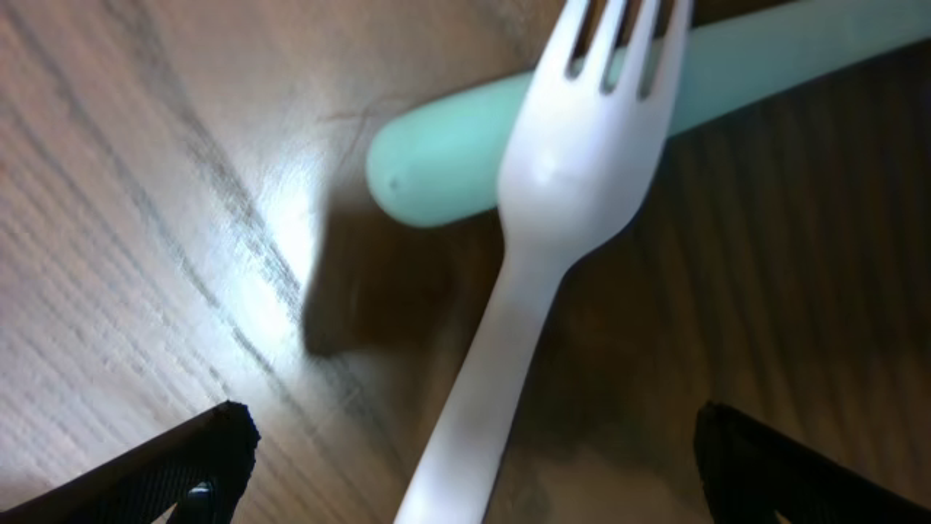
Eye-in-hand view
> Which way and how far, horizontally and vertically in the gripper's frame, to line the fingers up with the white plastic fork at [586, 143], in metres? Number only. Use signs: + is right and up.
(0.021, 0.055)
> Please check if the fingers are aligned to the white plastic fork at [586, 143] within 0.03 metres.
no
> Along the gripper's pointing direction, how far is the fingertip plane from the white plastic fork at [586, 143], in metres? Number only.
0.012
